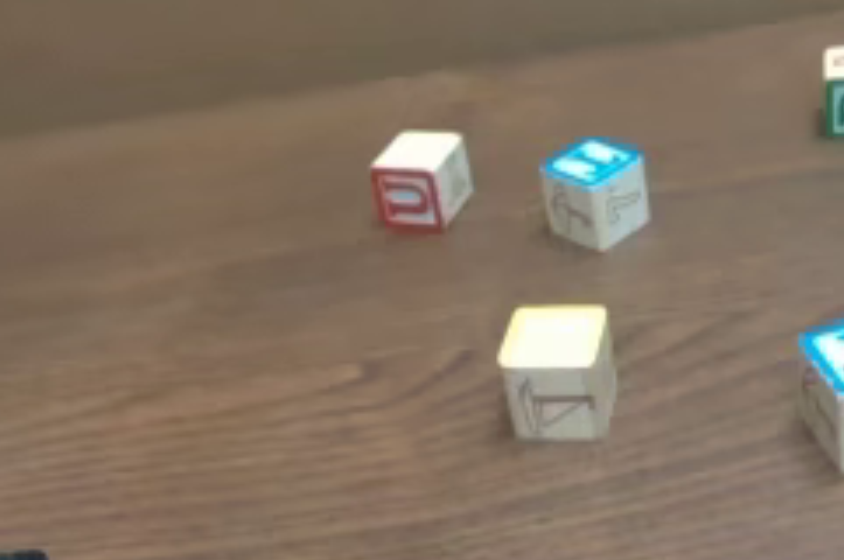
The physical width of the red-faced cube at 425,187 comes out to 40 mm.
Between the red-faced cube at 425,187 and the pale cube at 558,351, the lens is nearest to the pale cube.
The true width of the pale cube at 558,351 is 33 mm.
In the real scene, the pale cube at 558,351 and the red-faced cube at 425,187 are separated by 140 mm, point to point.
